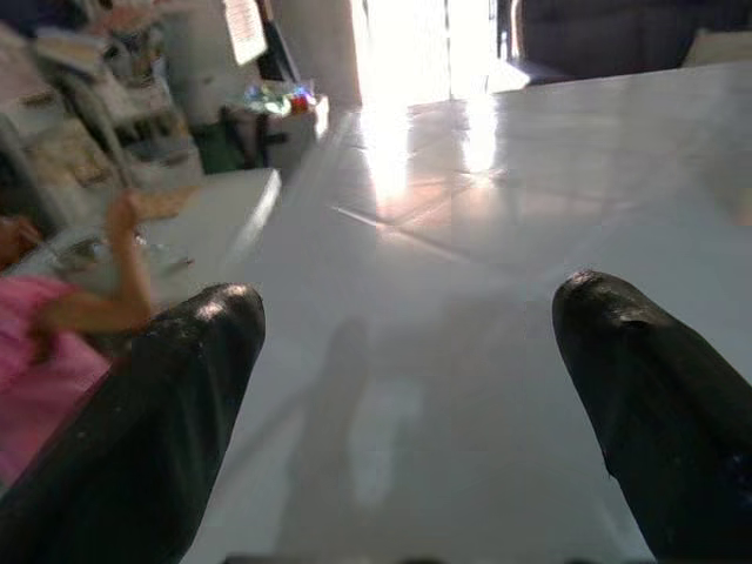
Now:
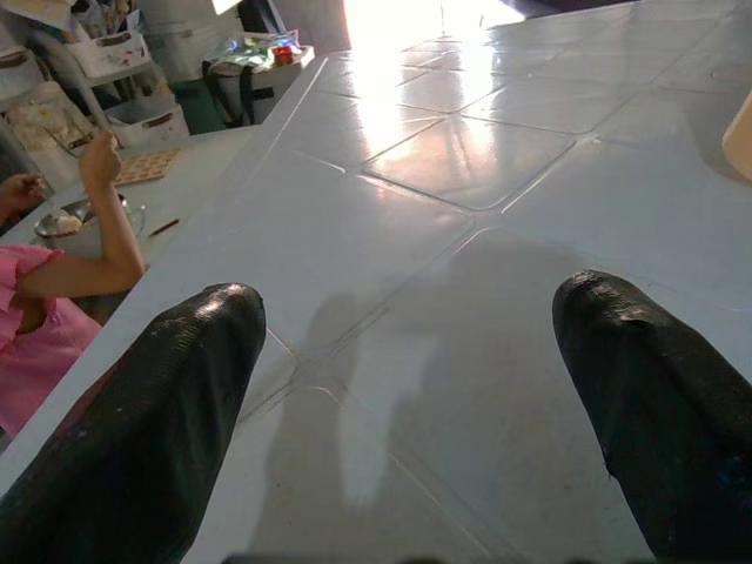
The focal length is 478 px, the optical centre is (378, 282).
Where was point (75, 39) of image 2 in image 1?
[102, 82]
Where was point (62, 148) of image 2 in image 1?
[80, 183]
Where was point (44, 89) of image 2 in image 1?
[67, 127]
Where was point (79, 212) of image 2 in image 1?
[95, 249]
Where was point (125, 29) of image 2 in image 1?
[150, 75]
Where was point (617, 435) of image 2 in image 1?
on the gripper
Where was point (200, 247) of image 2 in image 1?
hidden
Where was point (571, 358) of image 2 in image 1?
on the gripper
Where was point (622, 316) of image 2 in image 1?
on the gripper
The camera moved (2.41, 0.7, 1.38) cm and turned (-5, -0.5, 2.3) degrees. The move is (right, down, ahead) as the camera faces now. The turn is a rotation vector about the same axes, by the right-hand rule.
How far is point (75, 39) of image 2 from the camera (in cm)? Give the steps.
In image 1: (102, 82)
Lens distortion: small
Without the rotation = (102, 82) rotated by (5, 0.5, -2.3) degrees = (88, 44)
Disparity in x = 88 - 75 = 13 px
Pixels from centre = 88 - 378 = -290 px
Depth = (focal length · move right - pixels from centre · move ahead) / disparity = (478 · 2.41 - (-290) · 1.38) / 13 = (1151.98 - (-400.2)) / 13 = 1552.18 / 13 = 119.4 cm
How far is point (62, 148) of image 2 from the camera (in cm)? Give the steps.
In image 1: (80, 183)
Lens distortion: small
Without the rotation = (80, 183) rotated by (5, 0.5, -2.3) degrees = (75, 152)
Disparity in x = 75 - 62 = 13 px
Pixels from centre = 75 - 378 = -303 px
Depth = (focal length · move right - pixels from centre · move ahead) / disparity = (478 · 2.41 - (-303) · 1.38) / 13 = (1151.98 - (-418.14)) / 13 = 1570.12 / 13 = 120.8 cm
